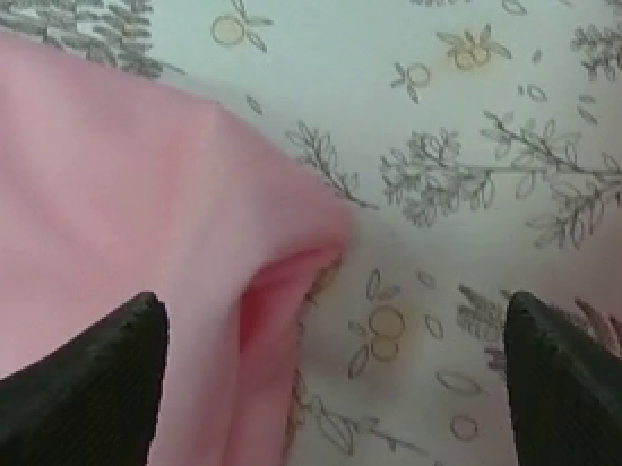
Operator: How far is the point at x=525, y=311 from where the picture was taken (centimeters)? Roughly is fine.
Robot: 14 cm
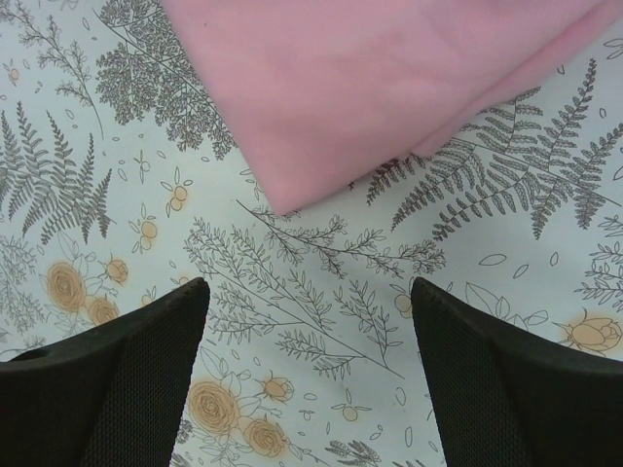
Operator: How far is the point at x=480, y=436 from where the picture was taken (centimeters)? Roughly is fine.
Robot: 9 cm
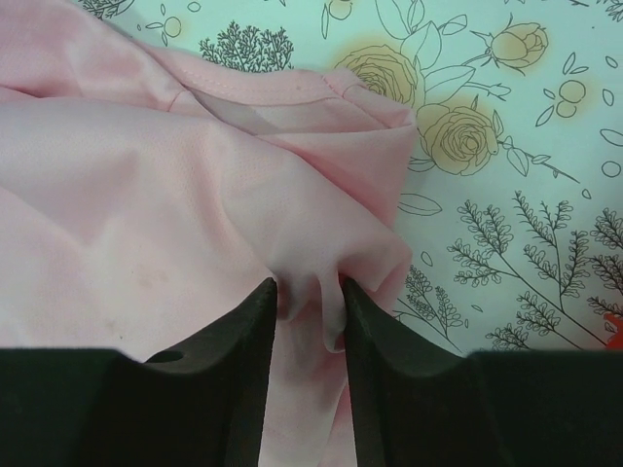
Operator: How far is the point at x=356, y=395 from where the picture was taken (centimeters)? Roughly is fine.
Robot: 10 cm
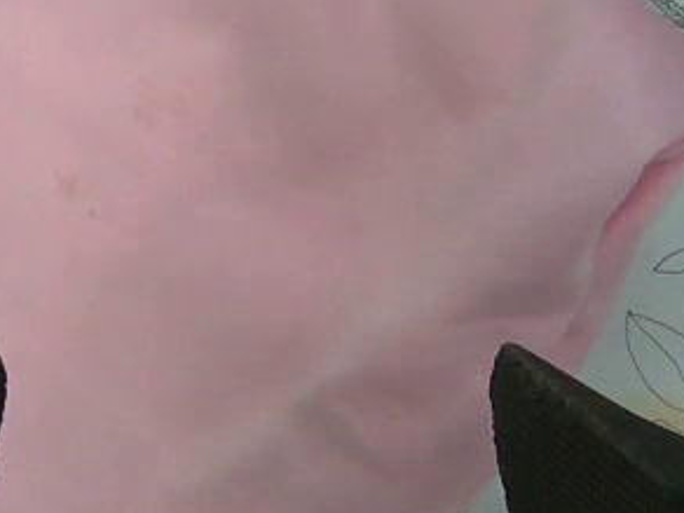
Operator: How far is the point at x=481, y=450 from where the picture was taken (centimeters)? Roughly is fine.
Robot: 22 cm
